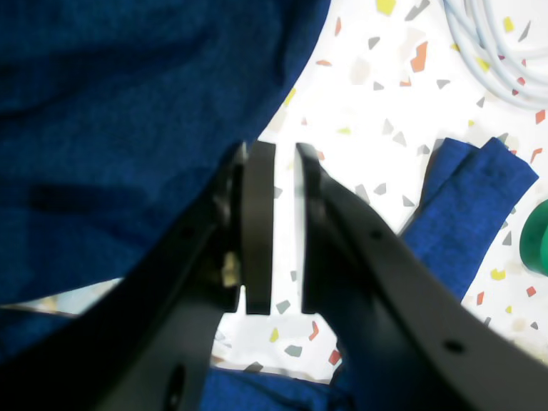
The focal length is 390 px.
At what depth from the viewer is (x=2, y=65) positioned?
0.14 metres

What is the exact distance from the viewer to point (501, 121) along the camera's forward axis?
0.741ft

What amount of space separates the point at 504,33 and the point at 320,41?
0.11 meters

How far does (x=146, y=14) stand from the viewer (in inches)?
6.01

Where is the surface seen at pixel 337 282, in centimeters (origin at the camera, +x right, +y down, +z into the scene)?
(1.4, 1.7, 8.6)

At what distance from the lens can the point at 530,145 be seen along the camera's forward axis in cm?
23.7

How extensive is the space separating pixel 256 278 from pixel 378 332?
35 mm

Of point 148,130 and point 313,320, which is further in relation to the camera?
point 313,320

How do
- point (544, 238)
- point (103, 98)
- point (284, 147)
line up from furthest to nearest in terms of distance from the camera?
1. point (544, 238)
2. point (284, 147)
3. point (103, 98)

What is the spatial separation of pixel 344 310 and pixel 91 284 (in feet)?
0.43

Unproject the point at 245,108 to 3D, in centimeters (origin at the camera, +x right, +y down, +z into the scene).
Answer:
(-1.3, -4.4, 17.7)

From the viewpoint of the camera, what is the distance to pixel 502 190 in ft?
0.71

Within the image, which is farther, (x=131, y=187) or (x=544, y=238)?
(x=544, y=238)

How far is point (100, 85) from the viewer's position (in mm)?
156

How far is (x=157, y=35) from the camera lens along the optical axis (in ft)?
0.51

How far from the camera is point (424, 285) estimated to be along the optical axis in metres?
0.07

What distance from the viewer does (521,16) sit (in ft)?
0.70

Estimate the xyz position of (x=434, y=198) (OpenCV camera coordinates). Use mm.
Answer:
(88, -4, 214)

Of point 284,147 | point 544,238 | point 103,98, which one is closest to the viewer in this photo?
point 103,98

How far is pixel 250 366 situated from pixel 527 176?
184 millimetres

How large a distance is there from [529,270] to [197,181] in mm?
229

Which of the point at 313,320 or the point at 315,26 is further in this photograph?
the point at 313,320

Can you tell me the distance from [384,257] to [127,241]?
0.13m
